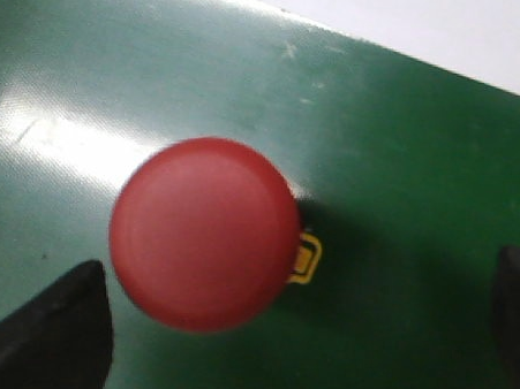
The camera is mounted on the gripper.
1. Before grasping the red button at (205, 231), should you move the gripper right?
No
